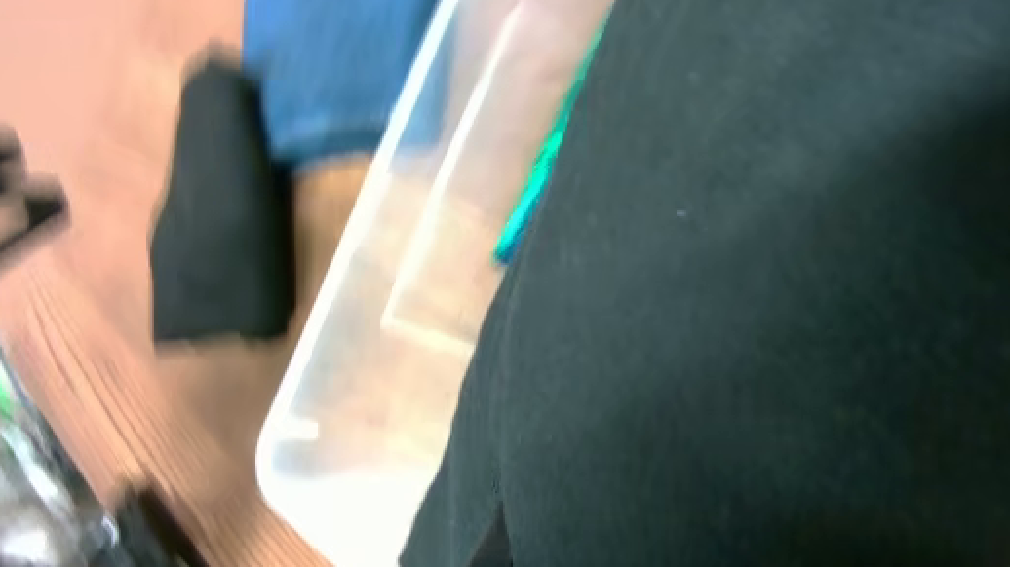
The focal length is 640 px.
[INFO] the dark cloth near (x=221, y=246) size along longest axis: 23 centimetres
[INFO] estimated depth of the dark cloth near (x=221, y=246): 52 centimetres
